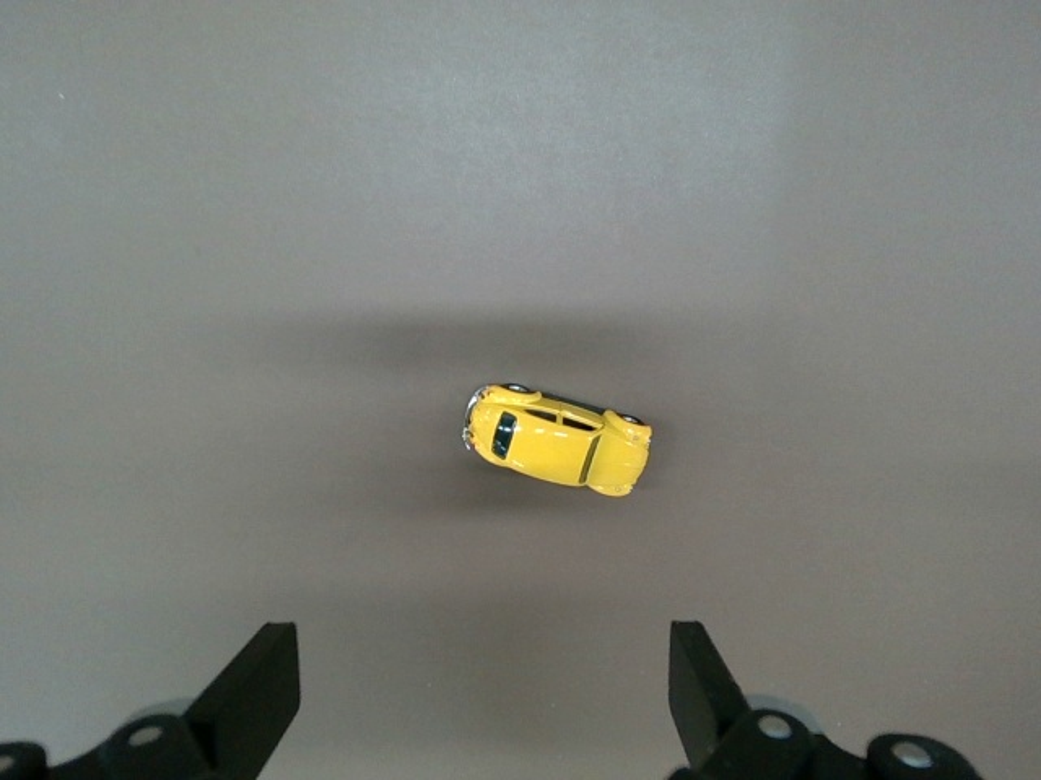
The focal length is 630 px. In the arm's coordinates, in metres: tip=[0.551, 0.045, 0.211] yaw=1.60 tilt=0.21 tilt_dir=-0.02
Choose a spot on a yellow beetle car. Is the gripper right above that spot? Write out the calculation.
Yellow beetle car: pixel (558, 439)
Going straight down, the gripper lands at: (509, 405)
Offset right in the picture: about 0.026 m
Offset up in the picture: about -0.017 m
Picture right, in the arm's axes = (cos(yaw), sin(yaw)) = (cos(1.60), sin(1.60)) = (-0.029, 1.000)
Picture up, in the arm's axes = (-sin(yaw), cos(yaw)) = (-1.000, -0.029)
Move = offset right * picture right + offset up * picture up = 0.026 * (-0.029, 1.000) + (-0.017) * (-1.000, -0.029) = (0.016, 0.026) m
Goal = tip + move = (0.551, 0.045) + (0.016, 0.026) = (0.567, 0.071) m
Length of the move = sqrt(0.016^2 + 0.026^2) = 0.031 m
Lined up (within 0.02 m)? 0.031 >= 0.02, so no
